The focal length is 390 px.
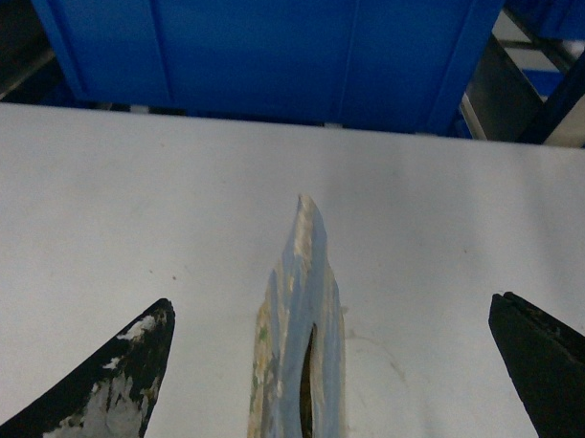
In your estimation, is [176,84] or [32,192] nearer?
[32,192]

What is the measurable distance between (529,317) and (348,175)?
0.812 ft

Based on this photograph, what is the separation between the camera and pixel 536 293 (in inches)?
10.76

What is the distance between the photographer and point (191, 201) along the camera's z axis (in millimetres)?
308

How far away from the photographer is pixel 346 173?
329 mm

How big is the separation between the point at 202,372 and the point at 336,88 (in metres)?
0.293

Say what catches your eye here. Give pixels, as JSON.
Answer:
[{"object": "flower gift bag", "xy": [298, 349]}]

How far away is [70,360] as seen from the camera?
0.766 ft

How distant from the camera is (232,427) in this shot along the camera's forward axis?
0.702 feet

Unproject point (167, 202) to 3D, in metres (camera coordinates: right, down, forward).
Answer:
(-0.098, -0.013, 0.307)

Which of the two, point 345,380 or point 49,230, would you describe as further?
point 49,230

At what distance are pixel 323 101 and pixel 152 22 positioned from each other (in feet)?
0.578

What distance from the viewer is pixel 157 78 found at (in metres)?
0.404

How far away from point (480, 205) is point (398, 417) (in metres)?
0.186

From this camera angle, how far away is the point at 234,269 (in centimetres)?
27.4

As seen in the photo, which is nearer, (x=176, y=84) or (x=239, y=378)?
(x=239, y=378)

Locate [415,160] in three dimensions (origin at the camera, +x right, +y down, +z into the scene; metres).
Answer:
(0.109, -0.053, 0.342)

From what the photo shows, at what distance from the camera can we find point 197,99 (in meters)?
0.418
